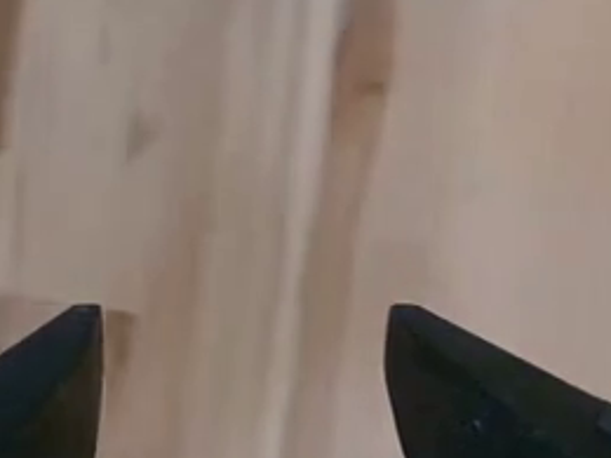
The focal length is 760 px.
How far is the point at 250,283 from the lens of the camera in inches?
8.23

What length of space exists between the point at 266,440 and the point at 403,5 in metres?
0.124

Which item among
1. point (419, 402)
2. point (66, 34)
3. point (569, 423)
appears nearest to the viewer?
point (569, 423)

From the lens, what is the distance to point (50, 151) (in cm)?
20.5

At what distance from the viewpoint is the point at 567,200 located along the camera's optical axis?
21.5cm

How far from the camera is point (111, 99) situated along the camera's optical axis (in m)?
0.206

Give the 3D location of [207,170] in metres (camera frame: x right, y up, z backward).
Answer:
(-0.027, 0.016, -0.208)

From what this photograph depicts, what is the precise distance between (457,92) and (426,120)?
1.1 cm

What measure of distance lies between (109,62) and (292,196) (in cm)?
6.3

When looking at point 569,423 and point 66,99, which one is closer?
point 569,423

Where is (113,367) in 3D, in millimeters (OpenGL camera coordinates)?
(-53, -38, -207)

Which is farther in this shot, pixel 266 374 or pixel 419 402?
pixel 266 374

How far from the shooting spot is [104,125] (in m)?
0.206

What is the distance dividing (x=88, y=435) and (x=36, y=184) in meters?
0.128

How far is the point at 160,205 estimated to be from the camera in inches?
8.15

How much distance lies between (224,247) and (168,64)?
0.174 ft

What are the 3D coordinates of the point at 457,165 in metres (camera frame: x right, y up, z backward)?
(0.039, 0.017, -0.213)

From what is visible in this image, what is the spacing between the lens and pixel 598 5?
0.705 ft

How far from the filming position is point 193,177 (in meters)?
0.208

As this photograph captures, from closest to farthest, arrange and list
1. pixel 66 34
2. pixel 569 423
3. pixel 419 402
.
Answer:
pixel 569 423 → pixel 419 402 → pixel 66 34

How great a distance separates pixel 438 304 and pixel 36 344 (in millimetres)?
143

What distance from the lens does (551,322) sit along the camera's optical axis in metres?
0.215
